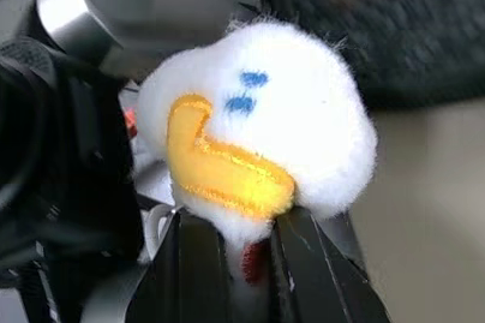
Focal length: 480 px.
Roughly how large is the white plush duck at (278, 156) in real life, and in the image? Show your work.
Physical span ≈ 4.2 cm
Edges: (197, 48), (325, 218)
Span in the image = √((325 − 197)² + (218 − 48)²) = 213 px
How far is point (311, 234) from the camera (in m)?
0.077
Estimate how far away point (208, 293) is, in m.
0.067
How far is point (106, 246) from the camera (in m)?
0.185
